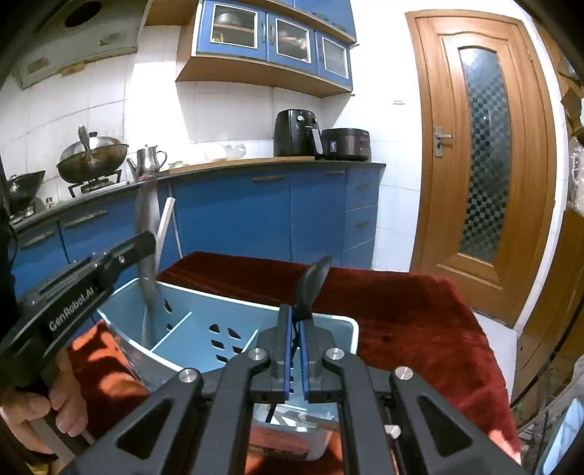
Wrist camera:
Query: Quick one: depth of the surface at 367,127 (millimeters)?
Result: approximately 1264 mm
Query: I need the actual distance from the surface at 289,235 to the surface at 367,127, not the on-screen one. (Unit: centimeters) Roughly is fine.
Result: approximately 97 cm
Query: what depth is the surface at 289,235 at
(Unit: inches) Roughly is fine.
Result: approximately 38 in
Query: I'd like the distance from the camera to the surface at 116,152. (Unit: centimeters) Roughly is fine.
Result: approximately 53 cm
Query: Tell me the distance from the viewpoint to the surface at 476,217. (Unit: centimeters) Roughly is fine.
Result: approximately 92 cm
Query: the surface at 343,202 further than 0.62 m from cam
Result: yes
